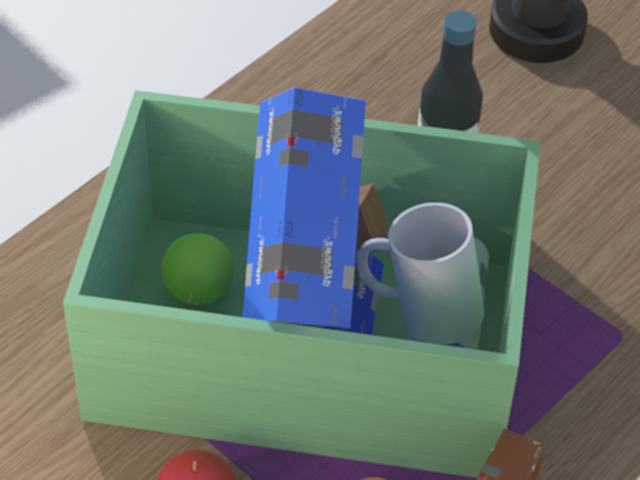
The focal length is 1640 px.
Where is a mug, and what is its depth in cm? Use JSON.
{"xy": [431, 285], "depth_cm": 141.2}
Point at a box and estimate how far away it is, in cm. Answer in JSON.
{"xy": [305, 210], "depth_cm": 135.8}
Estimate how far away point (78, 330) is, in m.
1.389
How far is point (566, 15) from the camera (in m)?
1.817
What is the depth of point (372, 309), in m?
1.518
